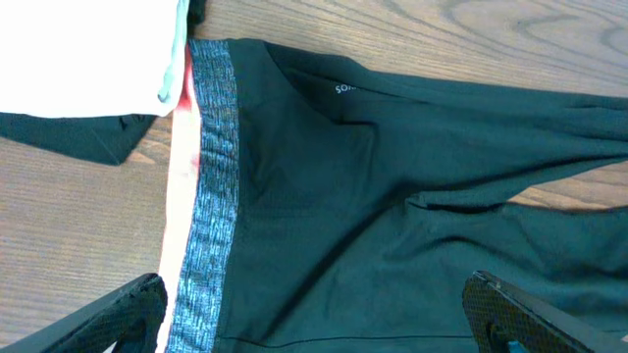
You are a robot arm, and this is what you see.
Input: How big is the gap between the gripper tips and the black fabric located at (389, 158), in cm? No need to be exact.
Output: ~25 cm
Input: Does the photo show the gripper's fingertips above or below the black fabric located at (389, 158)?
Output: below
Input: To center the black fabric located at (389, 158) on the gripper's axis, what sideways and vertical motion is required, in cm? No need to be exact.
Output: 8 cm right and 6 cm down
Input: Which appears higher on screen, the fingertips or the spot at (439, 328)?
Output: the fingertips
